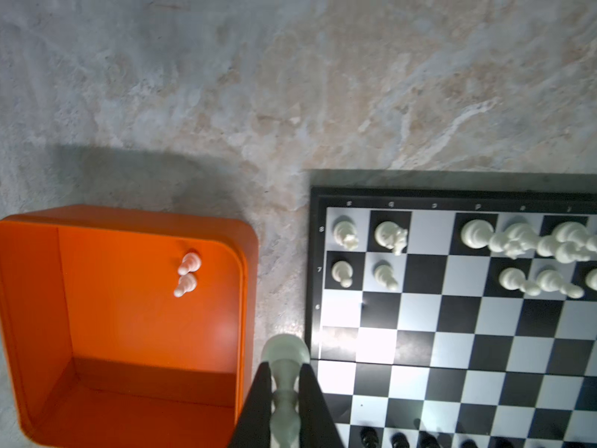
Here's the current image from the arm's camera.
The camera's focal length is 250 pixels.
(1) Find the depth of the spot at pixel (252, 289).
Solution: 19.7 cm
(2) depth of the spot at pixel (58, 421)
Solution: 20.7 cm
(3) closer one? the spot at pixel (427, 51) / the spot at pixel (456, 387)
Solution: the spot at pixel (427, 51)
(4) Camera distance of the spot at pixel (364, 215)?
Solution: 19.9 cm
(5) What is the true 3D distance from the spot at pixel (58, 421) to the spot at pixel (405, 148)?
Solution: 37.3 cm
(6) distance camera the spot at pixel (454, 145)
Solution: 20.6 cm
